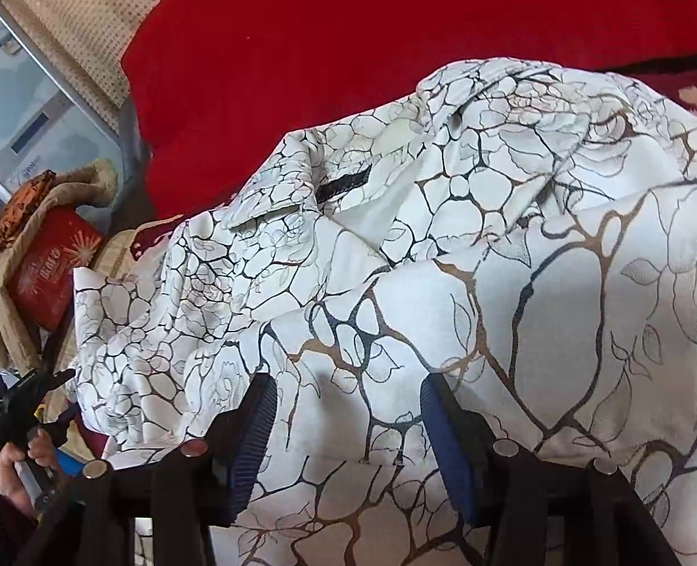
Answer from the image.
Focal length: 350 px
Quick check: how far is the surface at x=107, y=375 from the surface at x=244, y=367? [centimeters] ~15.9 centimeters
camera to the surface at x=244, y=367 distance pls
[centimeters] ~19.2 centimeters
How far is the surface at x=107, y=375 from where the picture was taken? [centimeters] ~24.3 centimeters
Tell me the distance from the viewpoint to the surface at x=447, y=445. [centimeters] ~8.5 centimeters
I'd like the distance from the camera to the surface at x=475, y=226. [centimeters] ~14.8 centimeters
